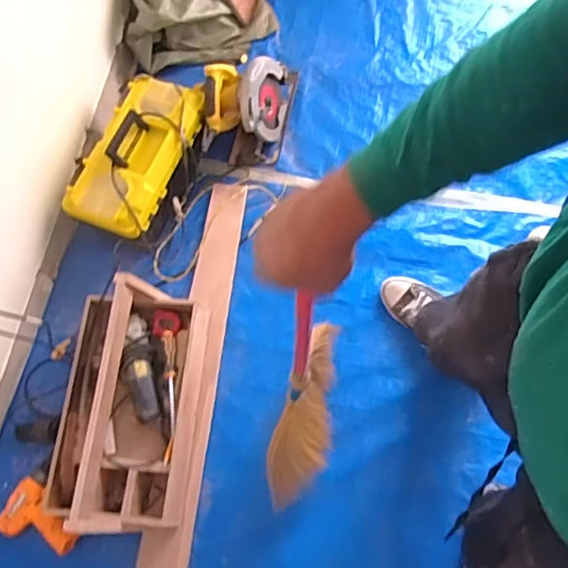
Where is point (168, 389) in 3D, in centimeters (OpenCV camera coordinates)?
(-24.9, 22.6, 133.1)

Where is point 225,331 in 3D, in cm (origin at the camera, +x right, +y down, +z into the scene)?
(-13.4, 10.8, 140.9)

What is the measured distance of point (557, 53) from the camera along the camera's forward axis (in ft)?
1.149

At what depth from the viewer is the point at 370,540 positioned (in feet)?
4.178

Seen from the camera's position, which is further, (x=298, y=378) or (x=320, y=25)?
(x=320, y=25)

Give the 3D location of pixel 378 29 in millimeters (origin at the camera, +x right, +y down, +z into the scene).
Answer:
(261, -707, 1655)

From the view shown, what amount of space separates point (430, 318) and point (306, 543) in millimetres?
653

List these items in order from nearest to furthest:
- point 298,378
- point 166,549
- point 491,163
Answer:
point 491,163, point 298,378, point 166,549

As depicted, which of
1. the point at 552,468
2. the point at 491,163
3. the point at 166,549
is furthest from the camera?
the point at 166,549

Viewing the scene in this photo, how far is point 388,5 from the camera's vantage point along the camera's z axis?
1683 millimetres

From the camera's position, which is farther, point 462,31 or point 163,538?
point 462,31

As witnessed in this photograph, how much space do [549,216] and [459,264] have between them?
10.04 inches

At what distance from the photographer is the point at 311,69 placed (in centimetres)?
161.5

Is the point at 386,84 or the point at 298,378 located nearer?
the point at 298,378

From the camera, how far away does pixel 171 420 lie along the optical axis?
4.272 ft

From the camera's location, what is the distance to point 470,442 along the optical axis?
1.313 metres

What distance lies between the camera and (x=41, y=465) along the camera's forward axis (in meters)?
1.319

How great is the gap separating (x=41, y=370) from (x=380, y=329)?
77.5 centimetres

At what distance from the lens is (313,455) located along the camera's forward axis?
1219 mm

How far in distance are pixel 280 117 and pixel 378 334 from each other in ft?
2.041

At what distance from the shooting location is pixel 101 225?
53.34 inches

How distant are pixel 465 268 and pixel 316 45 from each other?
0.729 metres
